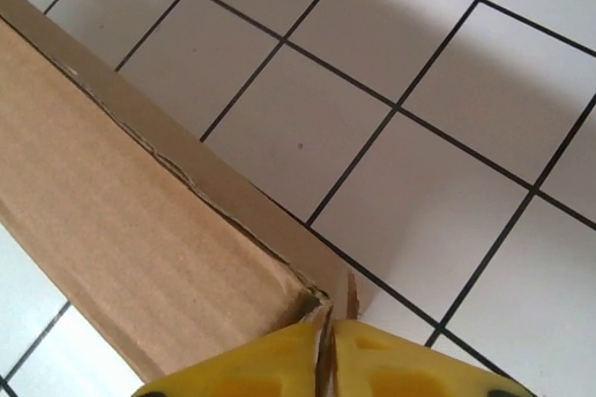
> What's the left-right and up-down distance between where the gripper is pointing and the cardboard seen at x=19, y=119? Measure in millimeters. Format: JSON Count right and down as positive.
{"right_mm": -95, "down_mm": -25}
> What's the remaining forward stroke to the cardboard seen at x=19, y=119? Measure in millimeters. Format: JSON
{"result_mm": 67}
